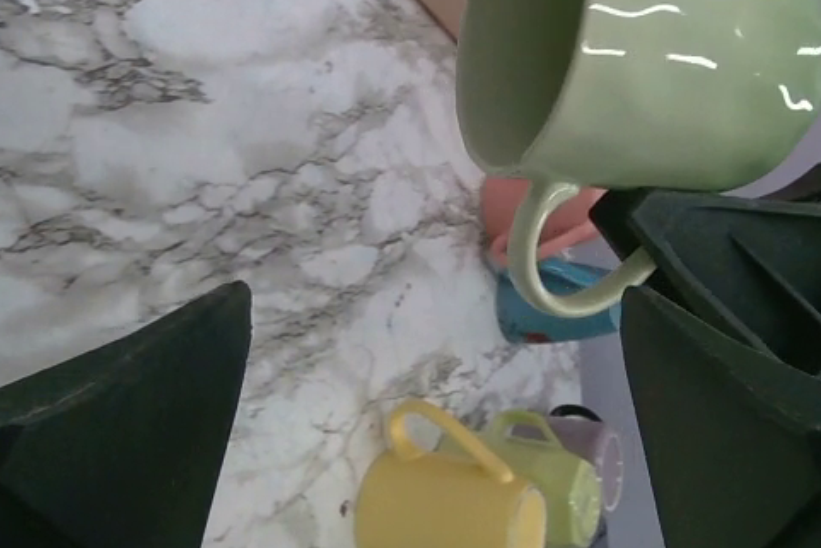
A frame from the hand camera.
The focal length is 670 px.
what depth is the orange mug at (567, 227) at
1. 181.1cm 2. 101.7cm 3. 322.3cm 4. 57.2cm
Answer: 4. 57.2cm
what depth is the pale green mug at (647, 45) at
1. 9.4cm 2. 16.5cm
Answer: 2. 16.5cm
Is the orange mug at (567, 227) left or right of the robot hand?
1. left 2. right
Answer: 2. right
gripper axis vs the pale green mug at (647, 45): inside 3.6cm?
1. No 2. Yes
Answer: 1. No
